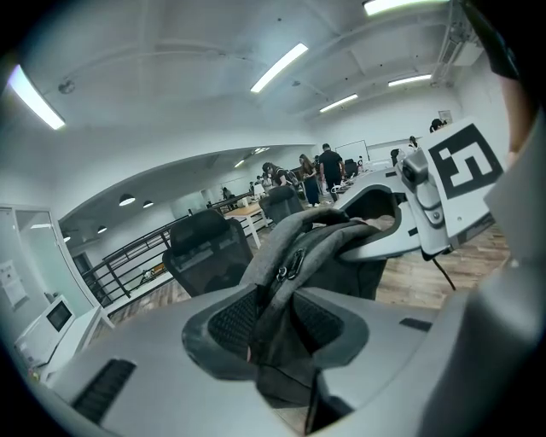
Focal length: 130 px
<question>In this picture, how far from the camera is the chair at 210,248?</question>
<answer>2.3 feet</answer>
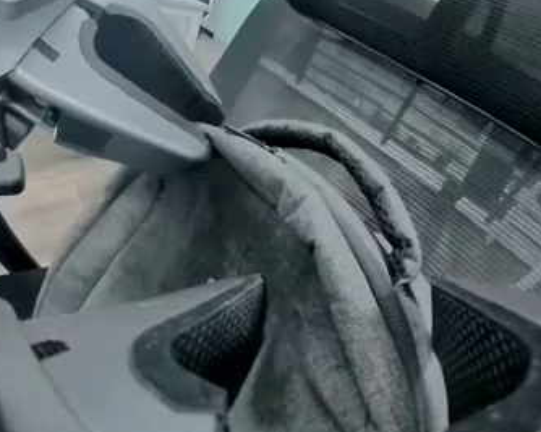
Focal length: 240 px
<question>In this picture, how far from the camera is the spot at pixel 387,47?</question>
<answer>0.5 feet</answer>
